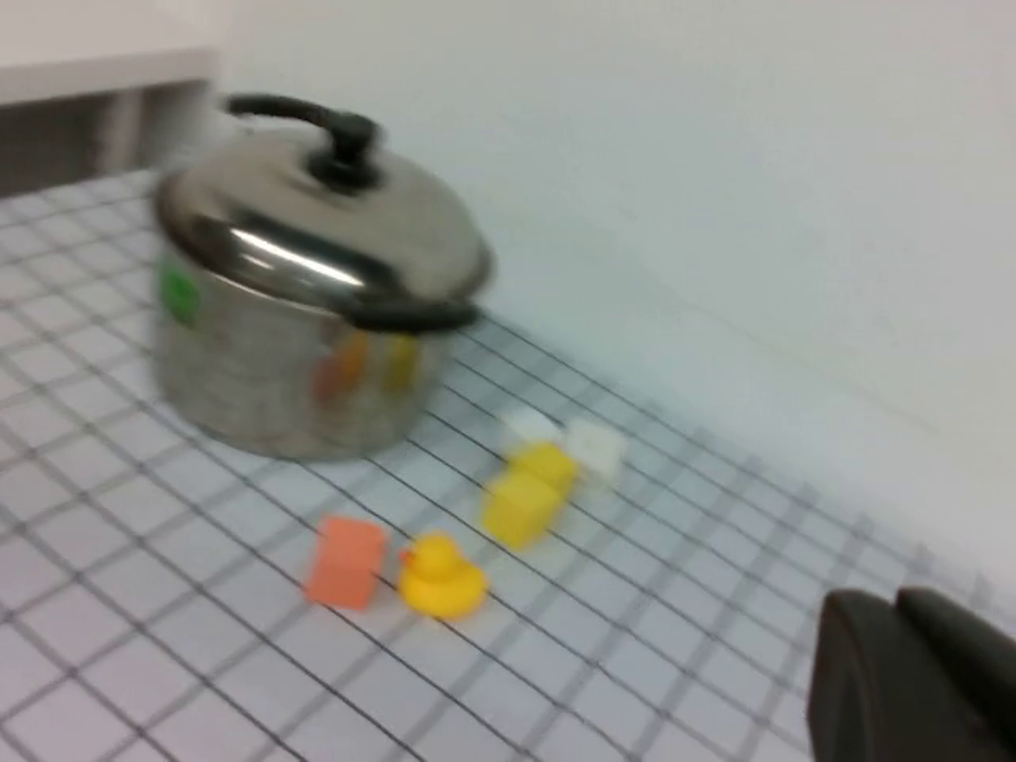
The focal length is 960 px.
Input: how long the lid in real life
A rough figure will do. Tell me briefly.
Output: It measures roughly 0.20 m.
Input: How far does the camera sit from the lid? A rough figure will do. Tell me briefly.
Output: 0.57 m, roughly.
